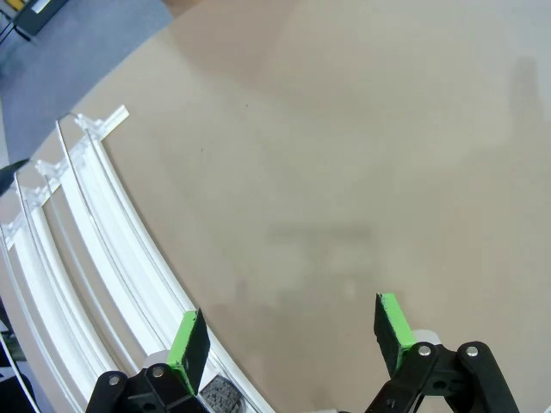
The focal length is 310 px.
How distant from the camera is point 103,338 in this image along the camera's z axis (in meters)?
0.258

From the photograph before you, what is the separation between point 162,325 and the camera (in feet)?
0.813

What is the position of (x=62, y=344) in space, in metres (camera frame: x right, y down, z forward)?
(-0.240, 0.133, 0.262)

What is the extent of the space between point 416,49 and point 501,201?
0.166m

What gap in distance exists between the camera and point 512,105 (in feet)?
0.770

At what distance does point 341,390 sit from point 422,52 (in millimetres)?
319

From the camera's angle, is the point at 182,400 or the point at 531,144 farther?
the point at 531,144

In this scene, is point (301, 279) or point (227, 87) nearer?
point (301, 279)

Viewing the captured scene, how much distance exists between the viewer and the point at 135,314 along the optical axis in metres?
0.253

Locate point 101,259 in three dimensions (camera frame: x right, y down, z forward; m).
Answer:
(-0.175, 0.036, 0.266)

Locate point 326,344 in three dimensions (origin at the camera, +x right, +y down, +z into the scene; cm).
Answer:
(3.6, 9.8, 23.4)

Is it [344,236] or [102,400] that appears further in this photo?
[344,236]

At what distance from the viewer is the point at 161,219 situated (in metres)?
0.265

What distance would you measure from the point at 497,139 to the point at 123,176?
35.9 centimetres

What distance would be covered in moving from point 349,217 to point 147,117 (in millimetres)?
218

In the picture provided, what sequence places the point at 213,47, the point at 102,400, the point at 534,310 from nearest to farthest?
1. the point at 102,400
2. the point at 534,310
3. the point at 213,47

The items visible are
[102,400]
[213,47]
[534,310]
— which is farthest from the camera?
[213,47]

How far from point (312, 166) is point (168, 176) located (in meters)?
0.130

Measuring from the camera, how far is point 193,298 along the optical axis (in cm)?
25.2

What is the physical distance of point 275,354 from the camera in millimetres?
238

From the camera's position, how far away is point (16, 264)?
0.943 ft

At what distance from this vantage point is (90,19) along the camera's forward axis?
1308 mm

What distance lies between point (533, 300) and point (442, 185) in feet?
0.465
